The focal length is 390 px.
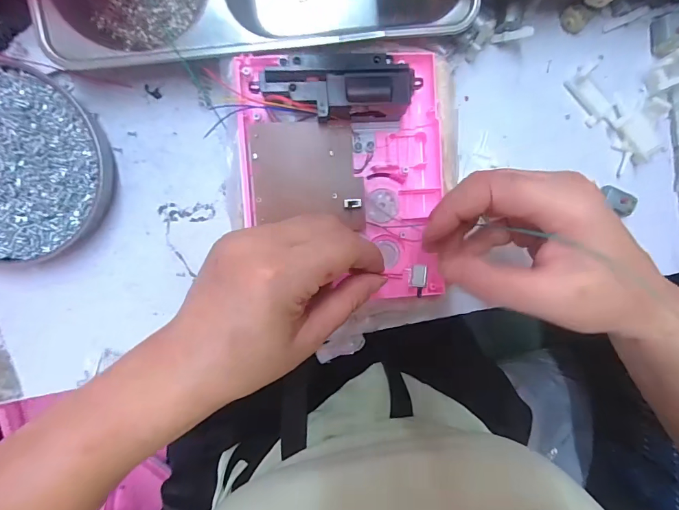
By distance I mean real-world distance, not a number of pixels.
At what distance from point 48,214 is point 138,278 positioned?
0.074m

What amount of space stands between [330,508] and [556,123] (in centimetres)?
31.4

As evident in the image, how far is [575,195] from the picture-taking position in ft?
0.592

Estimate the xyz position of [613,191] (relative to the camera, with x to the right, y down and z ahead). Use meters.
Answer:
(0.216, -0.050, 0.292)

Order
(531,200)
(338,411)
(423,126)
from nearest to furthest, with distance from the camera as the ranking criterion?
(531,200) → (423,126) → (338,411)

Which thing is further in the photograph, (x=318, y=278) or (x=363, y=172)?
(x=363, y=172)

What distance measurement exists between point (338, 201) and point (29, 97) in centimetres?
22.1

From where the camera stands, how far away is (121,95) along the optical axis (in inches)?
11.45

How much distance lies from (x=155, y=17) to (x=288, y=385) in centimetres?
30.1

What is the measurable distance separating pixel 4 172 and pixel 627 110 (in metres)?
0.466

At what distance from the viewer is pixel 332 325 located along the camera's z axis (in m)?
0.210

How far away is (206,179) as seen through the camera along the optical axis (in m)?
0.299

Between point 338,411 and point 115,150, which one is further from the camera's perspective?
point 338,411

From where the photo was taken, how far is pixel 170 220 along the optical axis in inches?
11.93

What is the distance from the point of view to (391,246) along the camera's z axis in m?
0.274

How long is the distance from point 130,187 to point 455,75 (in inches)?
10.25

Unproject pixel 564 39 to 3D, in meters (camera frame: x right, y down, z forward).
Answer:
(0.176, -0.167, 0.290)

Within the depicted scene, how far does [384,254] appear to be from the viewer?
0.902 feet

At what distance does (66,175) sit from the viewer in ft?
0.955

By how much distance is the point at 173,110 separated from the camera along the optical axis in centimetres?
29.1

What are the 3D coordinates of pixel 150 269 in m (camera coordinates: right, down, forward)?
(-0.146, 0.011, 0.309)

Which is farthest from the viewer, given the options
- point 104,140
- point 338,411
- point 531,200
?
point 338,411

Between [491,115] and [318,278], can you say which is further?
[491,115]
